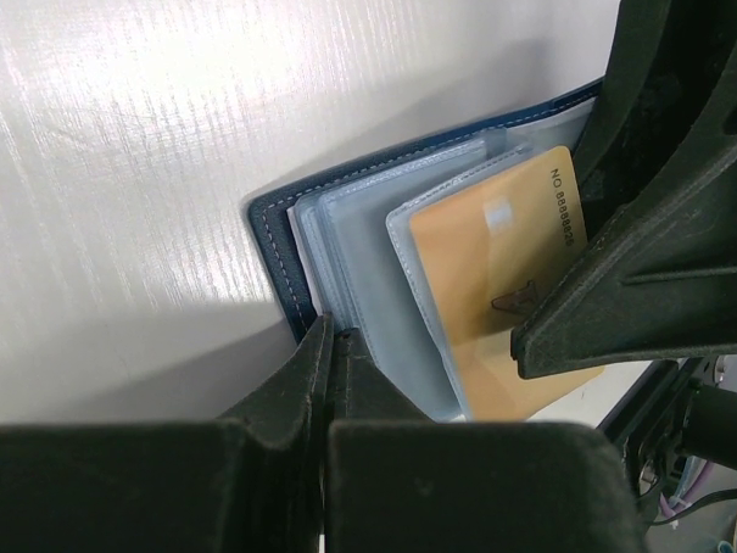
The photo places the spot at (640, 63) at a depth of 144 millimeters.
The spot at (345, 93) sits 149 millimeters from the camera.
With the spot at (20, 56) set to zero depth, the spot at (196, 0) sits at 21 millimeters.
